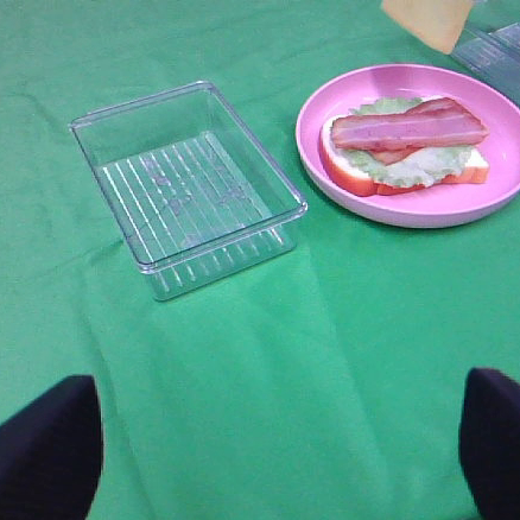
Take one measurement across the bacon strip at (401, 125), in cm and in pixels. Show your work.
Actual span: about 13.2 cm
Edges: (331, 131), (479, 119)
Span in pixels = sqrt((479 - 331)^2 + (131 - 119)^2) = 148 px
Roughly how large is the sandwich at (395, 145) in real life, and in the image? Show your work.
Actual span: about 14.2 cm
Edges: (319, 151), (483, 139)
Span in pixels = sqrt((483 - 319)^2 + (151 - 139)^2) = 164 px
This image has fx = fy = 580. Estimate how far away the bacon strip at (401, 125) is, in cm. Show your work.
Depth = focal length * actual span / span in pixels = 580 * 13.2 / 148 = 51.7 cm
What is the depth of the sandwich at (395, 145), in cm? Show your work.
Depth = focal length * actual span / span in pixels = 580 * 14.2 / 164 = 50.2 cm
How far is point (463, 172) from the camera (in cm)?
50.7
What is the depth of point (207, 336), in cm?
41.8
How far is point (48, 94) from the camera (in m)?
0.614
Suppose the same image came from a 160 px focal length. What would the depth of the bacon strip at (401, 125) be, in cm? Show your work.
Depth = focal length * actual span / span in pixels = 160 * 13.2 / 148 = 14.3 cm
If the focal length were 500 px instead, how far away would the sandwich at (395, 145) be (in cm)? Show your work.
Depth = focal length * actual span / span in pixels = 500 * 14.2 / 164 = 43.3 cm
